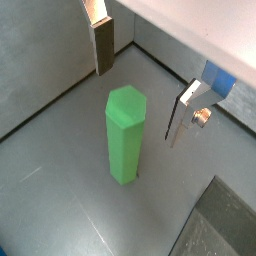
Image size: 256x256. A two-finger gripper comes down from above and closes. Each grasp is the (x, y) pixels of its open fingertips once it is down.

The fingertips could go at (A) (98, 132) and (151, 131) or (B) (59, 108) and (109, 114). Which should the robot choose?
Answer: A

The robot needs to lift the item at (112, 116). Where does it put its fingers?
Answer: [[98, 128], [152, 132]]

